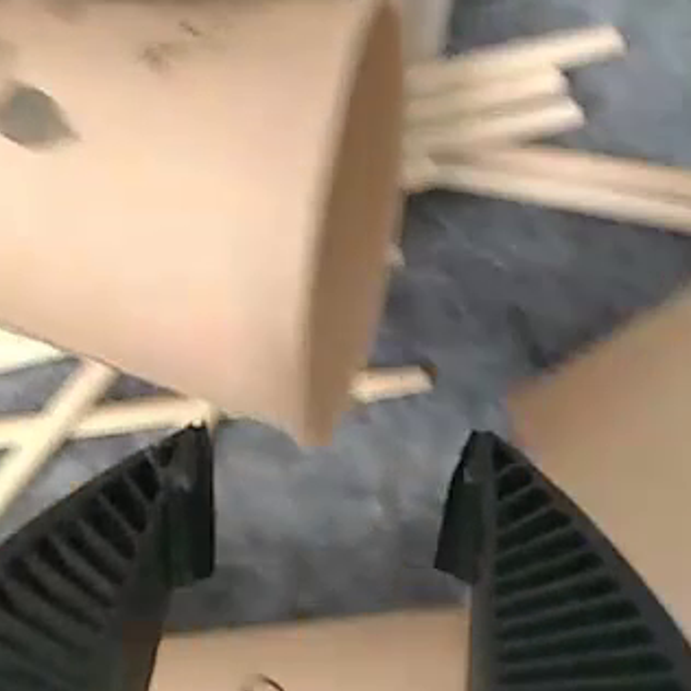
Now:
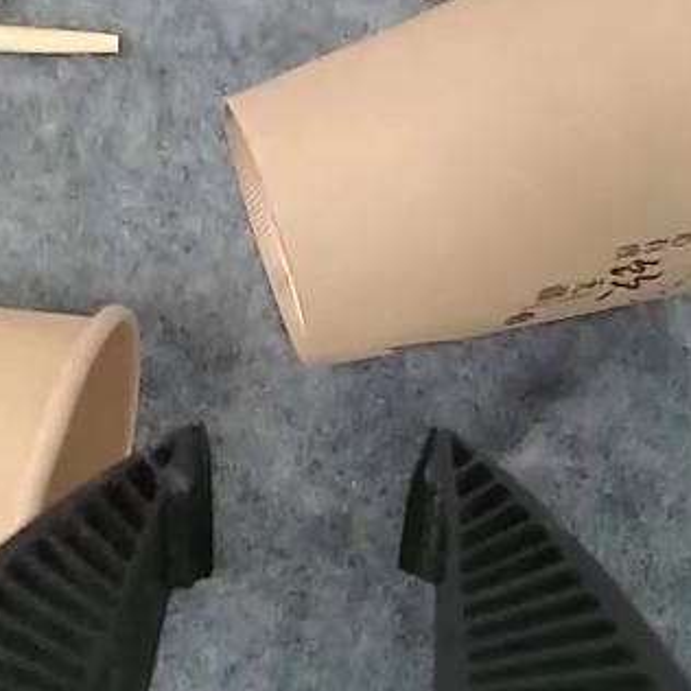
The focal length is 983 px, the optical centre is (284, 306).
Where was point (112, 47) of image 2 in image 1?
[424, 386]
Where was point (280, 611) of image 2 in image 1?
out of view
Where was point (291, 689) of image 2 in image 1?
out of view
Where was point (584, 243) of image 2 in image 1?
out of view
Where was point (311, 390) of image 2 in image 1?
out of view
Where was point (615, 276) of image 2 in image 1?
out of view
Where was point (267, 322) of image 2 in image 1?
hidden
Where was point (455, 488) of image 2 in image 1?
on the gripper
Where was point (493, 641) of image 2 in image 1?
on the gripper
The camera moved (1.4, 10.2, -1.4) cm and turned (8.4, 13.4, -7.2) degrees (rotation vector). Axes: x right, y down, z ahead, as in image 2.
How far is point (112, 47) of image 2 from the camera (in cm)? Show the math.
Same point in image 1: (424, 386)
Lens distortion: small
Without the rotation = (424, 386) rotated by (-8.4, -13.4, 7.2) degrees = (173, 536)
Disparity in y = 536 - 47 = 489 px
Pixels from centre = 536 - 306 = 230 px
Depth = (focal length · move down - pixels from centre · move ahead) / disparity = (983 · 10.2 - 230 · (-1.4)) / 489 = (10026.6 - (-322)) / 489 = 10348.6 / 489 = 21.2 cm
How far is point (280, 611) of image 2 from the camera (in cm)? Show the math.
Same point in image 1: out of view, so can't triangulate
Depth ≈ 19.0 cm
